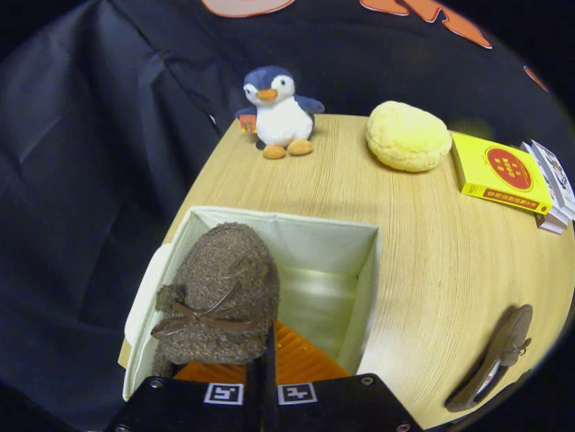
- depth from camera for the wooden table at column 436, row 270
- It's about 29.1 centimetres away.
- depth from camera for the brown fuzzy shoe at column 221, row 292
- It's about 12.3 centimetres away.
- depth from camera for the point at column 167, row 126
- It's about 70.4 centimetres away.
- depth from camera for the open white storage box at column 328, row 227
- It's about 19.3 centimetres away.
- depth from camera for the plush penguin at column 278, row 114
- It's about 41.7 centimetres away.
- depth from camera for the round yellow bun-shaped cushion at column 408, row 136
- It's about 33.2 centimetres away.
